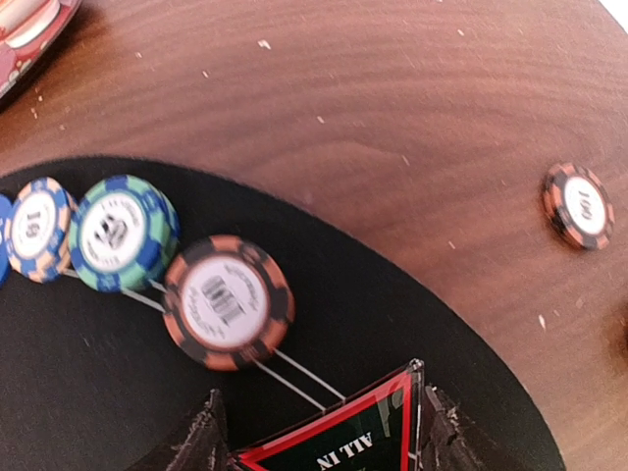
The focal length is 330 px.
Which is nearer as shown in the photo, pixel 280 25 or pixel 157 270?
pixel 157 270

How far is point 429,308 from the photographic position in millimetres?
106

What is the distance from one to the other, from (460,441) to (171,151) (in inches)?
5.43

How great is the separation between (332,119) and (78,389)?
147mm

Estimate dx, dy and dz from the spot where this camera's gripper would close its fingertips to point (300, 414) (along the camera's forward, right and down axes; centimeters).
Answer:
(0.3, -0.7, 0.3)

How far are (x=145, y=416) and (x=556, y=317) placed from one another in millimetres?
159

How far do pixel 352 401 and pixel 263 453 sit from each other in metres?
0.031

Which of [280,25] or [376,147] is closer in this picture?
[376,147]

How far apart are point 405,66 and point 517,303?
0.115m

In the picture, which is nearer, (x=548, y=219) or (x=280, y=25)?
(x=548, y=219)

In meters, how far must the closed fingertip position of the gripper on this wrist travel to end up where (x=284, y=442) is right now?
0.016

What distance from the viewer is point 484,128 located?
0.131m

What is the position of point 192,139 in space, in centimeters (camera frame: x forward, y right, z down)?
(12.6, -5.1, -3.8)

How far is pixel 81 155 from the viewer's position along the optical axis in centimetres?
12.4

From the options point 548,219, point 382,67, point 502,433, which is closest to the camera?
point 502,433

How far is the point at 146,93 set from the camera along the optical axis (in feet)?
0.439

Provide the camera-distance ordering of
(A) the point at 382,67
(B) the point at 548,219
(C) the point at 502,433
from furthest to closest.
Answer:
(A) the point at 382,67 > (B) the point at 548,219 > (C) the point at 502,433

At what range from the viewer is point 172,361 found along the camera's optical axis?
9.8cm

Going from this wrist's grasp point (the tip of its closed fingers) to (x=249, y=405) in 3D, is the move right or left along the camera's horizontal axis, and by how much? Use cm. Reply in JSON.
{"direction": "left", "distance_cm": 2.4}

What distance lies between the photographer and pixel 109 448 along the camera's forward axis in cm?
8.7

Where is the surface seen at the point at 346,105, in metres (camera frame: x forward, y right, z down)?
(0.132, 0.012, -0.053)

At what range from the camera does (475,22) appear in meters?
0.156

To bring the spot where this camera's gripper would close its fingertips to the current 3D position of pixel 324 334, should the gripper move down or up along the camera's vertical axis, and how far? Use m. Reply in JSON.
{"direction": "up", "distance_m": 0.022}

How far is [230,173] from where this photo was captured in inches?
4.77

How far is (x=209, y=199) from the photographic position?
115 millimetres

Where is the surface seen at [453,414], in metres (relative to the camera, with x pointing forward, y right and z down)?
(0.073, 0.035, 0.047)

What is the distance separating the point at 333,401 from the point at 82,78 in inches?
7.84
